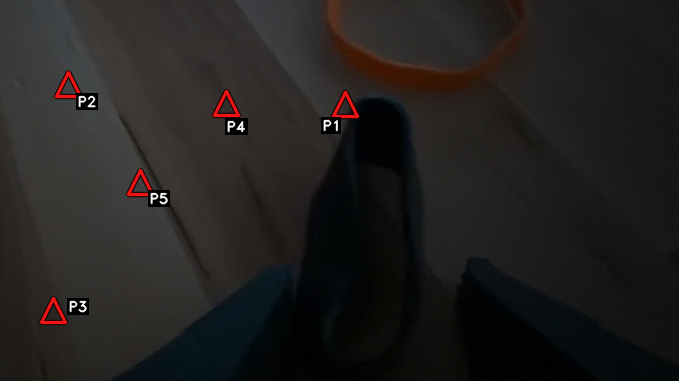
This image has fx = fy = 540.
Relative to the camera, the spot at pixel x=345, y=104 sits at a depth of fourteen centimetres.
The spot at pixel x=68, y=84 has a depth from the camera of fourteen centimetres.
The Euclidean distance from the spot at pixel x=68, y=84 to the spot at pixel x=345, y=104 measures eight centimetres.
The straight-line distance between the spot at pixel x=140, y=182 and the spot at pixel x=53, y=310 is three centimetres.
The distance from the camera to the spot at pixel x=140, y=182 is thirteen centimetres.
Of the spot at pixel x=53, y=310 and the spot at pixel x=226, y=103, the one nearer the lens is the spot at pixel x=53, y=310.
